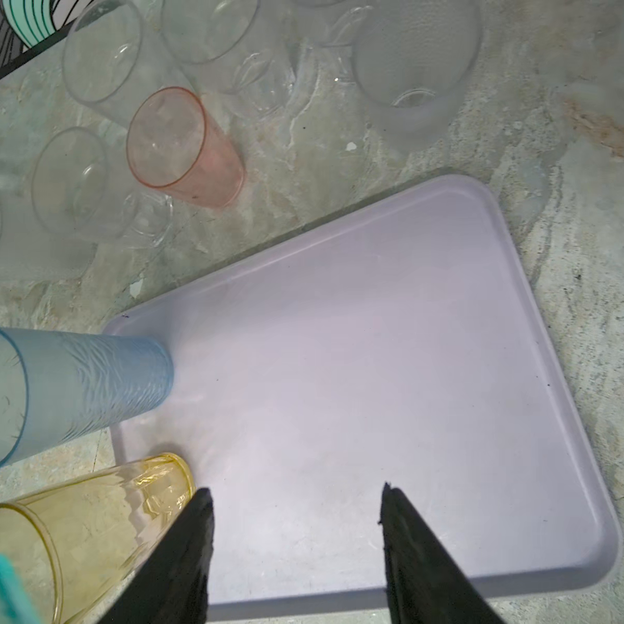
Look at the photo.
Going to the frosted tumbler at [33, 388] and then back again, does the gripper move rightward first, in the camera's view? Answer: No.
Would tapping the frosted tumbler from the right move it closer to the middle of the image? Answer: No.
